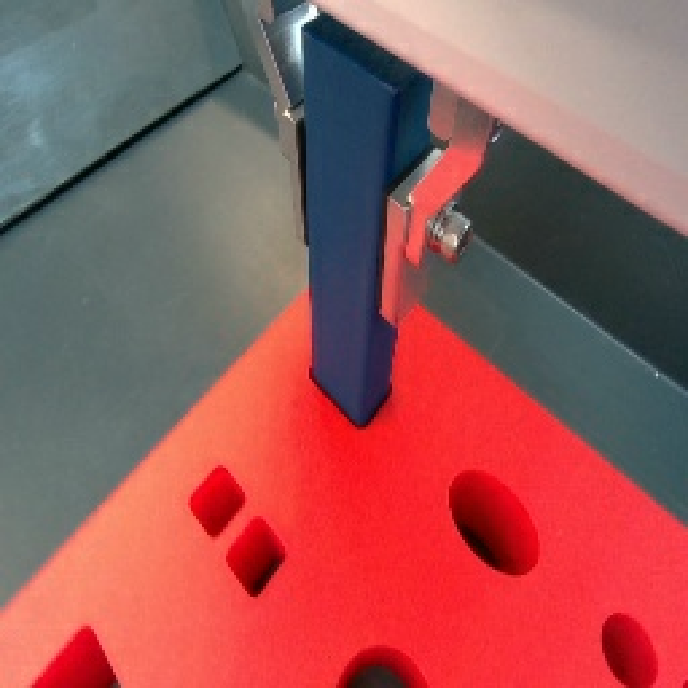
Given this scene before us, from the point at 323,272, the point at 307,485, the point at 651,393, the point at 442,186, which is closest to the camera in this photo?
the point at 442,186

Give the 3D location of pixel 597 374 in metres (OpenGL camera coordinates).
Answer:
(0.157, -0.014, -0.249)

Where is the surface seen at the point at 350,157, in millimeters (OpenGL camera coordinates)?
(4, 39, -117)

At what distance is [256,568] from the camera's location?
0.588 feet

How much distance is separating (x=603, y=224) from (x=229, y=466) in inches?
9.11

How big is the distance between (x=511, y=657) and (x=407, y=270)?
0.10m

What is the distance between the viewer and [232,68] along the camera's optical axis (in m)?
0.41

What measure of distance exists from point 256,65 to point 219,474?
32.6 cm

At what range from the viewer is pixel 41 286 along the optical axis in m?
0.29

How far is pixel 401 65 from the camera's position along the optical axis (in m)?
0.10

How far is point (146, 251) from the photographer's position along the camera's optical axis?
12.10 inches

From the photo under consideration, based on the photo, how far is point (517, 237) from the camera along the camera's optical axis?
0.28 m

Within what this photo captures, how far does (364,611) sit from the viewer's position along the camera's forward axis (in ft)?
0.49

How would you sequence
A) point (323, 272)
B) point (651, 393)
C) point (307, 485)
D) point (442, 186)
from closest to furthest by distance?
point (442, 186) < point (323, 272) < point (307, 485) < point (651, 393)

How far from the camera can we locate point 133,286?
0.29 meters

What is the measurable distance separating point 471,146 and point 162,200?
294 mm

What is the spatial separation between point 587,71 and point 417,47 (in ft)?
0.10

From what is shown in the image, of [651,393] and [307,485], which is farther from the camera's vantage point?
[651,393]

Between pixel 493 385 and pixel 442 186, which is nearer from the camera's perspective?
pixel 442 186

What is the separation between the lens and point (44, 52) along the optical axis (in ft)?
1.09

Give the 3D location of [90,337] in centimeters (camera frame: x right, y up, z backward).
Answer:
(-16.2, 0.3, -27.3)

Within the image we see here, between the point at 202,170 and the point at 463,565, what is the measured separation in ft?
0.99

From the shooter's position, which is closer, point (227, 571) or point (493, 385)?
point (227, 571)
